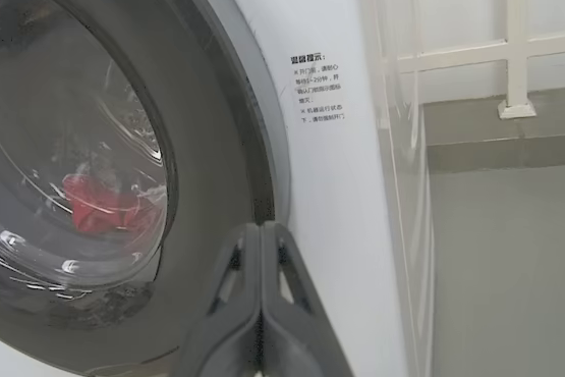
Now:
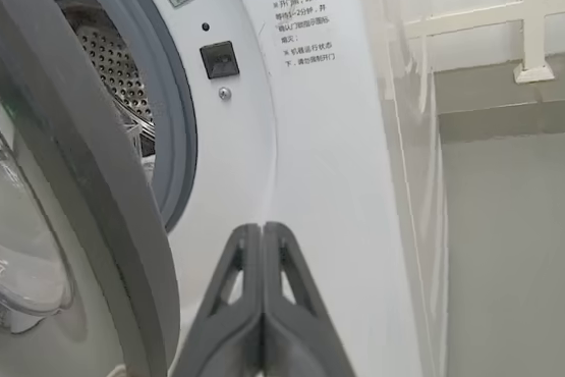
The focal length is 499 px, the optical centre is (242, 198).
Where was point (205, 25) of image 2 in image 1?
hidden
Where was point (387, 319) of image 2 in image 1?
[380, 340]
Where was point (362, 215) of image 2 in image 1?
[362, 249]
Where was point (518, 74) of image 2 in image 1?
[502, 110]
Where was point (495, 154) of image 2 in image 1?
[480, 185]
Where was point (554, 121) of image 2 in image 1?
[535, 156]
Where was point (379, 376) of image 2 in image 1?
out of view
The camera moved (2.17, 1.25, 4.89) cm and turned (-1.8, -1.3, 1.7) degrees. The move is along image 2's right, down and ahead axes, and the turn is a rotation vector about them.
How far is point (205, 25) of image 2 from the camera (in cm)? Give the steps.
Match in image 1: hidden, so can't triangulate
Estimated depth ≈ 32.0 cm
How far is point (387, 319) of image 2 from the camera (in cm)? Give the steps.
Match in image 1: (380, 340)
Lens distortion: small
With the camera's turn undone = (380, 340) rotated by (1.8, 1.3, -1.7) degrees = (395, 320)
Shift in x = 395 - 387 = 8 px, too small to triangulate
Estimated depth ≈ 37.8 cm
